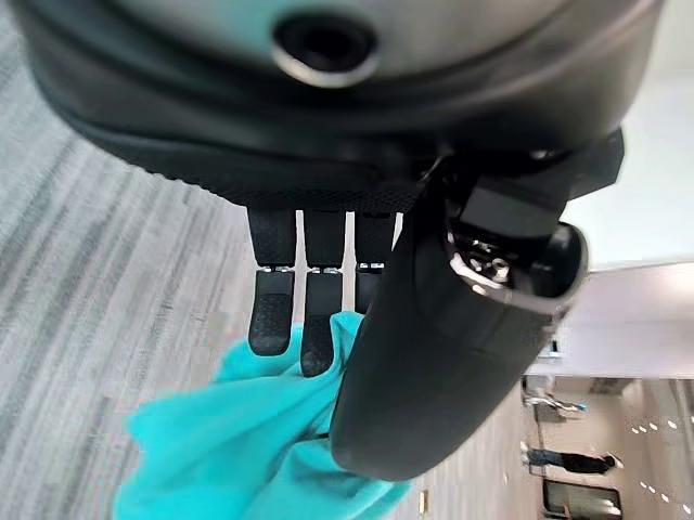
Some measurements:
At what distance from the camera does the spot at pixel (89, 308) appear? I'd estimate 0.602 metres.
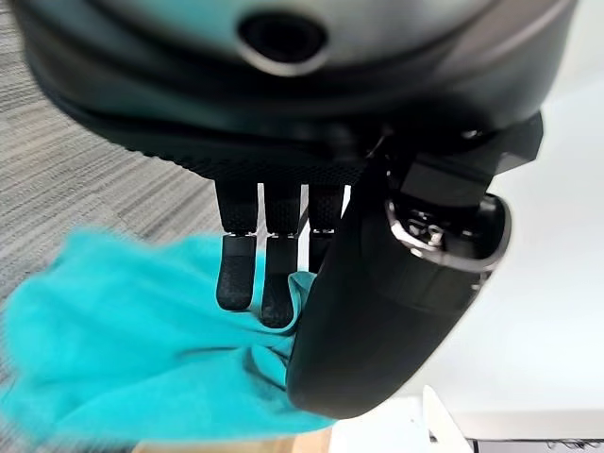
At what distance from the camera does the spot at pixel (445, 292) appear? I'd estimate 0.062 metres.
